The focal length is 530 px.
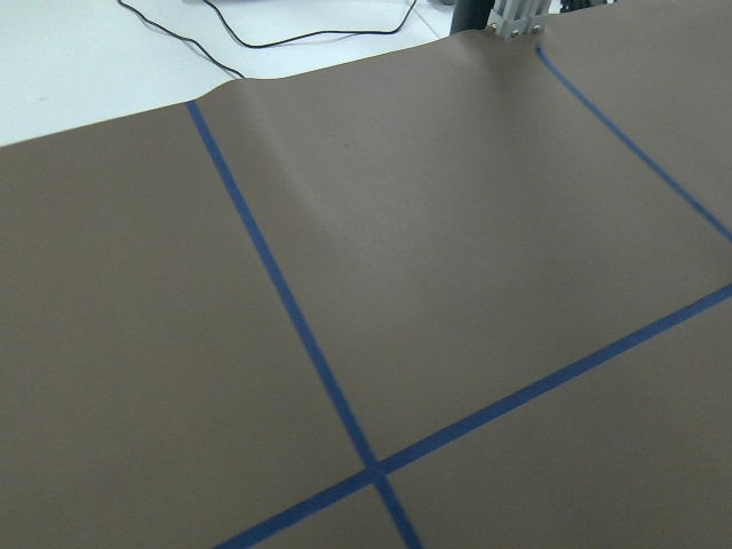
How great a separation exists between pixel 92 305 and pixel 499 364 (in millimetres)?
314

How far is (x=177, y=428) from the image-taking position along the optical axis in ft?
1.185

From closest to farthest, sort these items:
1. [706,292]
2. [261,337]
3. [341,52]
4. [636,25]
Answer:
[261,337]
[706,292]
[636,25]
[341,52]

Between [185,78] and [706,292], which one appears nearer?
[706,292]

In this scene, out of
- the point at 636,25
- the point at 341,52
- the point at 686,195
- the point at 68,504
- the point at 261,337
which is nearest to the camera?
the point at 68,504

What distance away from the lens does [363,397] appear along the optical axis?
38.3cm

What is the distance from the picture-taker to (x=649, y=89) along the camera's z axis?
1.987 feet

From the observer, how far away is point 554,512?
35.0 centimetres

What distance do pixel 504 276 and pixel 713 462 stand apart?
0.199 m

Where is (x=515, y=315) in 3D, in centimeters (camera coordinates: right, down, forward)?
(12.0, 3.0, 43.0)

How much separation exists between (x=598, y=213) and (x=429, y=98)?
21.1 cm

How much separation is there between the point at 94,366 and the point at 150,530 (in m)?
0.123

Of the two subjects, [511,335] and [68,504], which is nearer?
[68,504]

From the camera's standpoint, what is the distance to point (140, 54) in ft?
2.405

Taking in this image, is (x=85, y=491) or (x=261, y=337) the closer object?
(x=85, y=491)

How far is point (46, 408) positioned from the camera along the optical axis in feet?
1.187

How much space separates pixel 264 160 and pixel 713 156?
460mm

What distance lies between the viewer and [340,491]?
348 mm

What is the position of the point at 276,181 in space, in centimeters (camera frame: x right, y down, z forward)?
(-8.3, -8.8, 48.8)

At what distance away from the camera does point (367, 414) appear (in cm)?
37.7

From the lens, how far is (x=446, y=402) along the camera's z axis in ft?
1.268

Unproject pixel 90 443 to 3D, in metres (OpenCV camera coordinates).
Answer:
(-0.183, 0.110, 0.352)

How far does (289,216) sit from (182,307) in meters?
0.121
